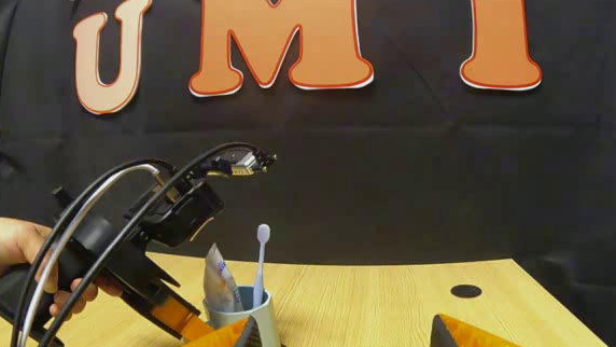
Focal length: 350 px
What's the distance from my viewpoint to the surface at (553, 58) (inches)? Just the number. 20.4
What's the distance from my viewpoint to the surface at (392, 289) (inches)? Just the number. 23.2
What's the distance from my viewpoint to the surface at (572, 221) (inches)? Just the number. 23.3
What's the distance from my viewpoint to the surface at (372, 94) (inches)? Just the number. 24.6
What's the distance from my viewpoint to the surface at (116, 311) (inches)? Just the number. 19.9
